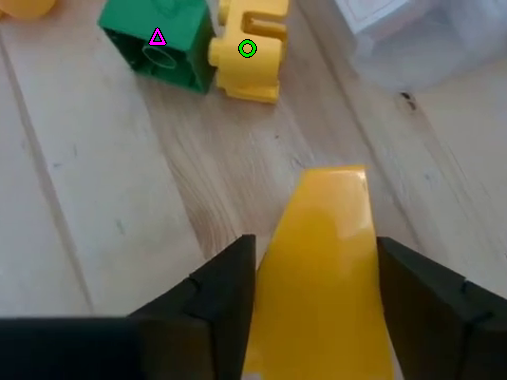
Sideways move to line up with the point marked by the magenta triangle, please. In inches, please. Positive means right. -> -2.0
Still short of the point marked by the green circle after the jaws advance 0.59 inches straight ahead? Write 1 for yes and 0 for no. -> 1
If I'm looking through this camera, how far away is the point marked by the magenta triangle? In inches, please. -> 4.4
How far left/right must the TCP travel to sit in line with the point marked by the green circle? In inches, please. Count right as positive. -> -0.9
